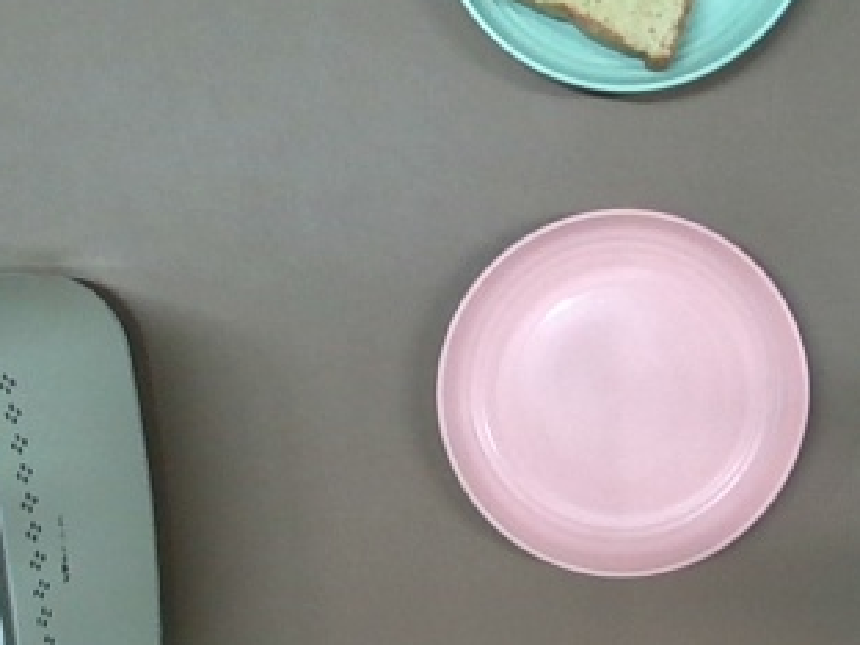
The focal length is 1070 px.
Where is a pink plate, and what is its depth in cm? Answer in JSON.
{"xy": [621, 395], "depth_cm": 59.4}
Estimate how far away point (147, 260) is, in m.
0.59
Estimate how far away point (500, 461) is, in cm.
59.8
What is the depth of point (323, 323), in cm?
59.3
